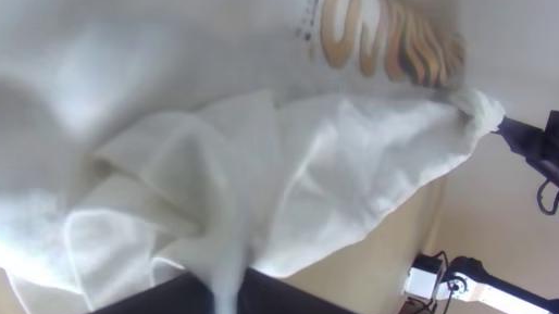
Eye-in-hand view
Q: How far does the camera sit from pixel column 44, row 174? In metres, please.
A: 0.091 metres.
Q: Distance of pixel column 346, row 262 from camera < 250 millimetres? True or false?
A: False.
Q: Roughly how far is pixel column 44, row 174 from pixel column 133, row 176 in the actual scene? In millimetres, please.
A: 27 millimetres.
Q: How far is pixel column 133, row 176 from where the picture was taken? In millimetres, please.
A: 106 millimetres.
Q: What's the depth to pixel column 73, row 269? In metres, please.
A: 0.099 metres.
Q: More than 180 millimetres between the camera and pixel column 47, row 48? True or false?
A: False.
